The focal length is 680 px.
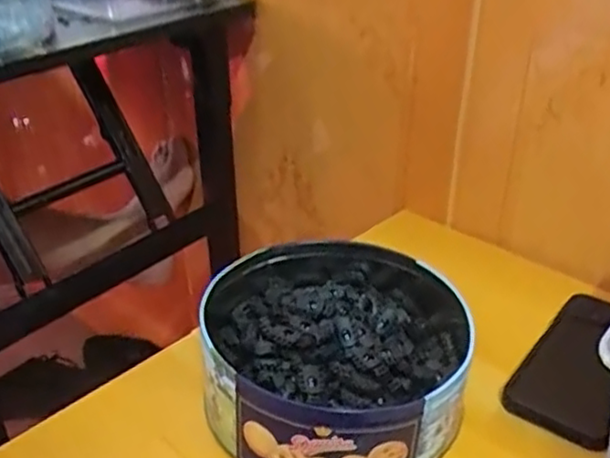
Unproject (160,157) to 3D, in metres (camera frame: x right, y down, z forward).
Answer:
(-0.203, -0.099, 0.953)

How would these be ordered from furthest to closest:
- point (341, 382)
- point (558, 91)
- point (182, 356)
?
point (558, 91) → point (182, 356) → point (341, 382)

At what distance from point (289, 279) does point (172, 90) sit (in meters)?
0.52

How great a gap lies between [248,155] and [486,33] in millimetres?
335

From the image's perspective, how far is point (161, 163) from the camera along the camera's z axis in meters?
0.95

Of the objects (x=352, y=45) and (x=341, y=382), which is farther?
(x=352, y=45)

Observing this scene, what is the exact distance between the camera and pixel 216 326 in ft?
1.69

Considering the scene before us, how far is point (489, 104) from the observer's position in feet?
2.09

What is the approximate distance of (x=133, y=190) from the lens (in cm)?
87.5

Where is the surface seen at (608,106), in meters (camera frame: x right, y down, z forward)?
(0.255, -0.103, 0.574)

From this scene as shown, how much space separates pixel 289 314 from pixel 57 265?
47.9 centimetres

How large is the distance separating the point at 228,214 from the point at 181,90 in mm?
253

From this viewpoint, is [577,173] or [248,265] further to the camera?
[577,173]

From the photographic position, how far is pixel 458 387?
1.384ft

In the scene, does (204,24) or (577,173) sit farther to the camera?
(204,24)

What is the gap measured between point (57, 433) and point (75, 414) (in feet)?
0.07

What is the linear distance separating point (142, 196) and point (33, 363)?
0.52 m

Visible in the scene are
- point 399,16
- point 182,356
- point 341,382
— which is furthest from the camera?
point 399,16

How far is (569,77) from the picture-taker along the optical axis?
0.58m

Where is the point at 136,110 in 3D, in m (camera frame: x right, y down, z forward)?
(-0.243, -0.171, 0.985)

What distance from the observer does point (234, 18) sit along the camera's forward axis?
28.40 inches

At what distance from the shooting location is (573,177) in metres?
0.62

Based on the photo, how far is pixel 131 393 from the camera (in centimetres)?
49.5
